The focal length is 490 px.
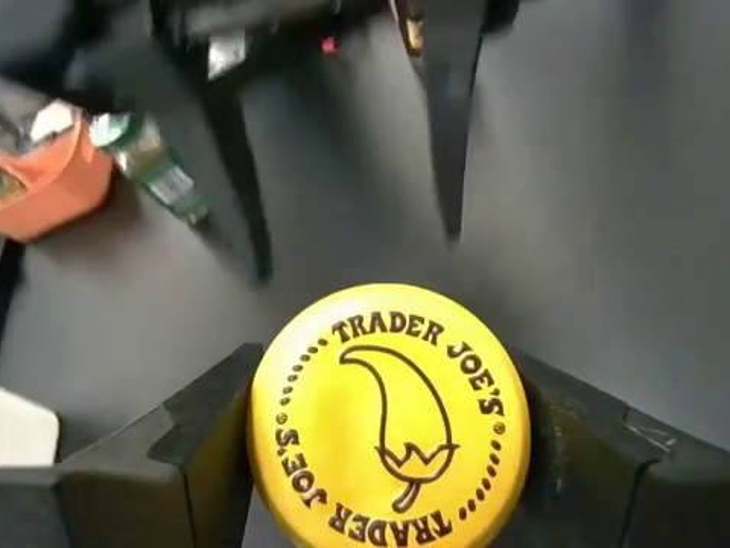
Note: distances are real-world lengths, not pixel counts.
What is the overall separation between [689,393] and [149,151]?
0.376 metres

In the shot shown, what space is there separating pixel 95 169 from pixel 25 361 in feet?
0.666

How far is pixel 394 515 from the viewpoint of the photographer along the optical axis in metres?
0.075

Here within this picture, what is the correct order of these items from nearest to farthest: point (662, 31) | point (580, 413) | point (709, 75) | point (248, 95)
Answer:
point (580, 413), point (709, 75), point (662, 31), point (248, 95)

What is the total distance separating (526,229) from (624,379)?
103 mm

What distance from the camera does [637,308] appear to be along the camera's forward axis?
0.262 meters

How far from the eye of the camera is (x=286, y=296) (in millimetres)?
355

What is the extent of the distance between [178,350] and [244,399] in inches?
12.49

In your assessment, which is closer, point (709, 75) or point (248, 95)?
point (709, 75)

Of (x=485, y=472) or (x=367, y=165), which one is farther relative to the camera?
(x=367, y=165)

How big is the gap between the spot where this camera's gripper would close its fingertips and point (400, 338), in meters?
0.027

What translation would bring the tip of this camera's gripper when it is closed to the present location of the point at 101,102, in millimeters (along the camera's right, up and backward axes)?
(-101, 84, -67)

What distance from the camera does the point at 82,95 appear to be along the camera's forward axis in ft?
0.538

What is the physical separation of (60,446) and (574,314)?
383mm

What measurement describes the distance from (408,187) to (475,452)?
29.7 centimetres

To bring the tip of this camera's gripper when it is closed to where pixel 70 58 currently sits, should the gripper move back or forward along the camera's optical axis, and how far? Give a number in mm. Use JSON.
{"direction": "forward", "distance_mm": 27}

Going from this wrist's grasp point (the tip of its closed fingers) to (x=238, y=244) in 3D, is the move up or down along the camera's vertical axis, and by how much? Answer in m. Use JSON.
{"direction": "up", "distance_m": 0.029}

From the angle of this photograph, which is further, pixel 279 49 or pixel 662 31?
pixel 279 49

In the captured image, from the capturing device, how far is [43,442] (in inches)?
14.07

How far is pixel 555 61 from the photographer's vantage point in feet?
1.194

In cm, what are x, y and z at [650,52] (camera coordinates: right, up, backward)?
(18.8, 14.6, -33.7)

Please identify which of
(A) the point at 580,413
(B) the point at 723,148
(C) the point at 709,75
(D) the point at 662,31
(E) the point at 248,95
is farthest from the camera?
(E) the point at 248,95

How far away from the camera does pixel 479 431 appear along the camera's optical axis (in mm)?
79

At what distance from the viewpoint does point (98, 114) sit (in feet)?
0.606

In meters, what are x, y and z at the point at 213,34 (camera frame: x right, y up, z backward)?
(-0.048, 0.076, -0.153)

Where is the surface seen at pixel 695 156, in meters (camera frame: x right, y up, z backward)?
(0.187, 0.067, -0.290)

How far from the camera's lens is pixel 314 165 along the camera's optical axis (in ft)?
1.344
